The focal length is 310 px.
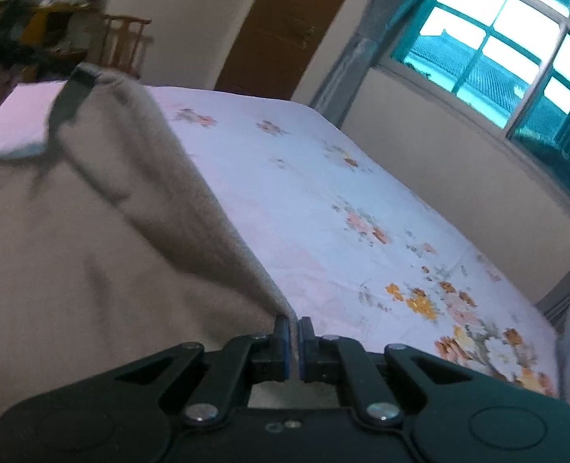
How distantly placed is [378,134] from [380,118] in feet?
0.301

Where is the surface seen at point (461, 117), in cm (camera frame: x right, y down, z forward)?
(90.9, -61.4, 135.5)

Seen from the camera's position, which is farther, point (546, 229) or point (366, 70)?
point (366, 70)

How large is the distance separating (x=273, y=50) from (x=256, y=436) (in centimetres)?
235.4

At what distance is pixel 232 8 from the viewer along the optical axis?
199.7 centimetres

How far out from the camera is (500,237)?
130.5 cm

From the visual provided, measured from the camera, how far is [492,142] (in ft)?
4.176

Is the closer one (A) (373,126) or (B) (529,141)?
(B) (529,141)

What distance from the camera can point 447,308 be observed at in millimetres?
523

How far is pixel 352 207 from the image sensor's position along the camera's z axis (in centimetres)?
68.3

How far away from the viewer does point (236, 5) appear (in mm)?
1988

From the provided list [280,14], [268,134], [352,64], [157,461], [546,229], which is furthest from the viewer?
[280,14]

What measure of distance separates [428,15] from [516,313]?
68.15 inches

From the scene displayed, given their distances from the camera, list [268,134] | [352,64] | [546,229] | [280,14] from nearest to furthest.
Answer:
[268,134] → [546,229] → [352,64] → [280,14]

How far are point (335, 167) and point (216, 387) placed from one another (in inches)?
33.06

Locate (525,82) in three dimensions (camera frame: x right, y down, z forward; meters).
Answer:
(1.280, -0.845, 1.147)

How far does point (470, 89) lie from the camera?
1.367 meters

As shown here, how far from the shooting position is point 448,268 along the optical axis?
2.199ft

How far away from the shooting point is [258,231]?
46.0 centimetres

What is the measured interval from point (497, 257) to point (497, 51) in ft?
3.807

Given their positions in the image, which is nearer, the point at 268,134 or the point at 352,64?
the point at 268,134

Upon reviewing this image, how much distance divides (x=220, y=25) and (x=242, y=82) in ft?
1.828

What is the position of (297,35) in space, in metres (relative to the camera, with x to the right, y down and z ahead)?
(0.072, -1.354, 1.828)
